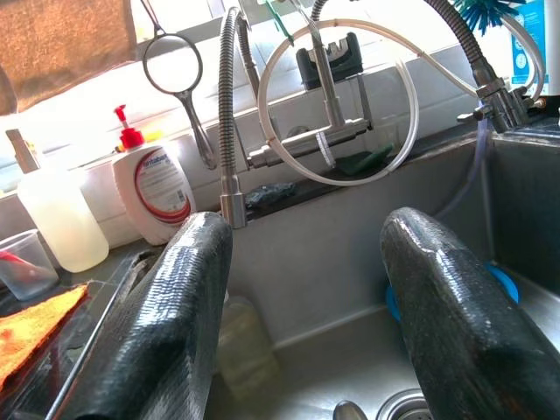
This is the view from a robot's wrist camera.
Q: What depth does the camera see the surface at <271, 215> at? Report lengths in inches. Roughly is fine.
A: Its depth is about 19 inches.
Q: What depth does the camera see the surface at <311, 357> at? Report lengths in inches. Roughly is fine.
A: Its depth is about 20 inches.
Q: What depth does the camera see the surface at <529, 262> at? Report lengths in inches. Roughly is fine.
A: Its depth is about 20 inches.
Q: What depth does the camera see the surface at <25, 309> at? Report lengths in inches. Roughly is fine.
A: Its depth is about 17 inches.
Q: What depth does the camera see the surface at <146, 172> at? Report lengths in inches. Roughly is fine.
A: Its depth is about 18 inches.
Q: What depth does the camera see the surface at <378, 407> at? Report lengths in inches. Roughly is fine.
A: Its depth is about 16 inches.
